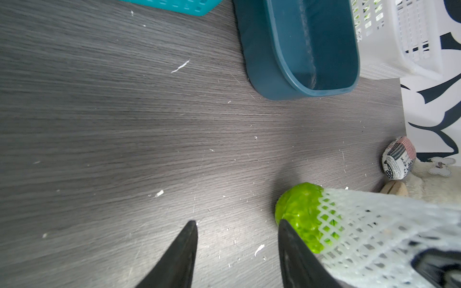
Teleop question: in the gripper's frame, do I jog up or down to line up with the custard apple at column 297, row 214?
down
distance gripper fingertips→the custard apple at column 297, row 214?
4.0 in
